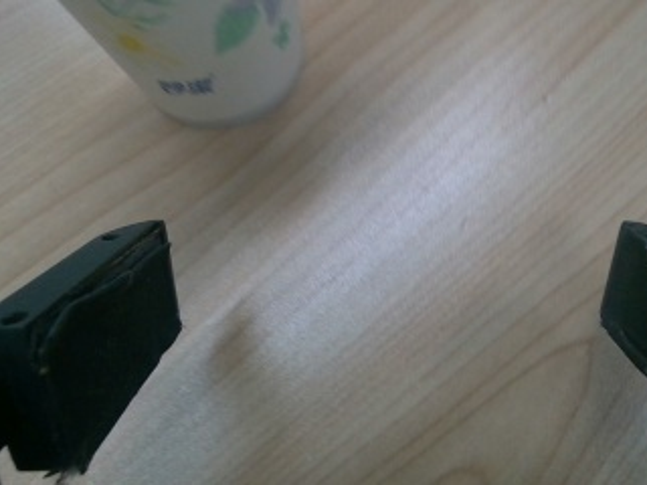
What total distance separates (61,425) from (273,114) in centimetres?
10.3

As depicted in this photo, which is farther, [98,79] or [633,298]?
[98,79]

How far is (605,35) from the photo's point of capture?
0.135 meters

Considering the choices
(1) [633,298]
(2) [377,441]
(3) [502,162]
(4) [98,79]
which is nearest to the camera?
(1) [633,298]

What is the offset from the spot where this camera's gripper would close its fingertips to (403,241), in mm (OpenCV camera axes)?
(2, -8, 5)

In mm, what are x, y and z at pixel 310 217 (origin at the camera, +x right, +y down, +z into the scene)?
(-3, -7, 124)

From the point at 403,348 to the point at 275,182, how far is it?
0.195 feet

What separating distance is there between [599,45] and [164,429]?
169mm

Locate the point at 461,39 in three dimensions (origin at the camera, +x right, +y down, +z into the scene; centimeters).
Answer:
(4.6, -6.7, 14.2)

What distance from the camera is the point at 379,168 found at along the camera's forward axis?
5.00 inches

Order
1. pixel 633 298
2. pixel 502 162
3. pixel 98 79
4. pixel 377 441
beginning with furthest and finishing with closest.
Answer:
pixel 98 79, pixel 502 162, pixel 377 441, pixel 633 298

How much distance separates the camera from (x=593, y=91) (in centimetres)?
12.7

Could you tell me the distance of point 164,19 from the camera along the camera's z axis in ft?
0.318

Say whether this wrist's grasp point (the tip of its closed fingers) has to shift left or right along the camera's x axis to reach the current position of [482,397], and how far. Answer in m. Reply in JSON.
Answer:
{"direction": "right", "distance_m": 0.018}

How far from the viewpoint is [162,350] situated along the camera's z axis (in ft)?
0.285

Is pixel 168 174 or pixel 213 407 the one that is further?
pixel 168 174

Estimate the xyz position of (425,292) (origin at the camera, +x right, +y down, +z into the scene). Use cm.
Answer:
(2.6, 1.3, 11.1)

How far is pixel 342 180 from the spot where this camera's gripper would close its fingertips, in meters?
0.033

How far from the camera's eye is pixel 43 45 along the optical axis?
16.5 cm

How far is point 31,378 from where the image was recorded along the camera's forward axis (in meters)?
0.060

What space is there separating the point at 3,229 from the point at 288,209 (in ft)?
0.276

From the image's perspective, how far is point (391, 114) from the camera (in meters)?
0.134

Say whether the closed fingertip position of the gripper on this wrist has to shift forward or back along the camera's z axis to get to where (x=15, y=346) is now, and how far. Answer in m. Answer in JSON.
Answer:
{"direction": "back", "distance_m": 0.054}

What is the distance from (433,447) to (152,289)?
0.226ft

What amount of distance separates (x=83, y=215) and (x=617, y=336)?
0.462 ft

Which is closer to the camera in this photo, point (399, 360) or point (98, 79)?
point (399, 360)

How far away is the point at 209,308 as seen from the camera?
0.118 m
